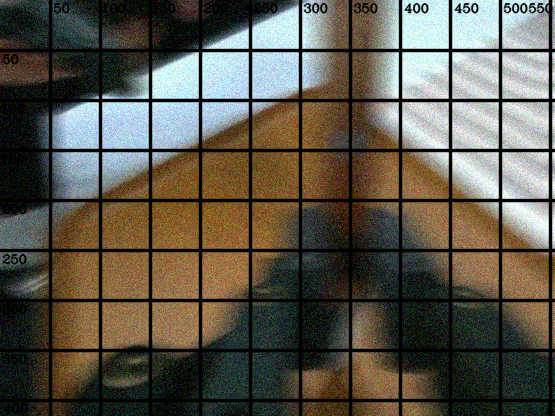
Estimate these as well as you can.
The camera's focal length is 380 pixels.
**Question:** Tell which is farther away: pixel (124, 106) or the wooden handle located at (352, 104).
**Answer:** Pixel (124, 106)

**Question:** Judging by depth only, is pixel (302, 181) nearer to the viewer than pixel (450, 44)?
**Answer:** Yes

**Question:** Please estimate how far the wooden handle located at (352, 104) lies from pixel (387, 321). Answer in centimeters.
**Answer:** 4.6 cm

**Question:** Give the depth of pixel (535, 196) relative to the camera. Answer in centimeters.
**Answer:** 21.8 cm

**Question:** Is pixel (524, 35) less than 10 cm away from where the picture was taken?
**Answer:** No

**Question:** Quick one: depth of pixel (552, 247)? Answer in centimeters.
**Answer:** 19.5 cm

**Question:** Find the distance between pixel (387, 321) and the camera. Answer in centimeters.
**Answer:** 7.6 cm

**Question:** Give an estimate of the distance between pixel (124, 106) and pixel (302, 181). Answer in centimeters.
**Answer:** 27.8 cm

